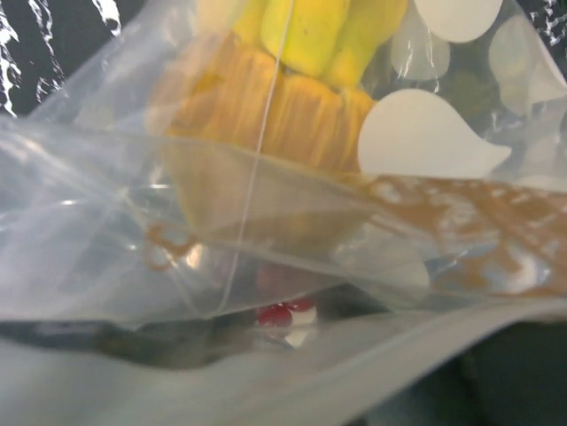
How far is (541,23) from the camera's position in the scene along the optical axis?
14.8cm

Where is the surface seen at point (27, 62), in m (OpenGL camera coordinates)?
(-0.188, 0.112, -0.249)

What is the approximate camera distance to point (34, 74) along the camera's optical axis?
0.831 ft

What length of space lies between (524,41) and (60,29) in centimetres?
26.9

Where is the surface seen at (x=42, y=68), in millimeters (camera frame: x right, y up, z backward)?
(-178, 107, -249)

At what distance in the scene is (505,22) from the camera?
0.15m

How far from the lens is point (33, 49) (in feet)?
0.79

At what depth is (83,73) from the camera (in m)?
0.24

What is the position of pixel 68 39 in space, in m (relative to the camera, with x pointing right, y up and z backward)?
(-0.145, 0.118, -0.228)

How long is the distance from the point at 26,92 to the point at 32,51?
1.52 inches

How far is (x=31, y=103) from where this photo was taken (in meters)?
0.27

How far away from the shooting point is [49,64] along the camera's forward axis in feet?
0.80

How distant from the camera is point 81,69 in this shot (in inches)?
9.39

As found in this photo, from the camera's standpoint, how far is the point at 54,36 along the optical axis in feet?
0.76
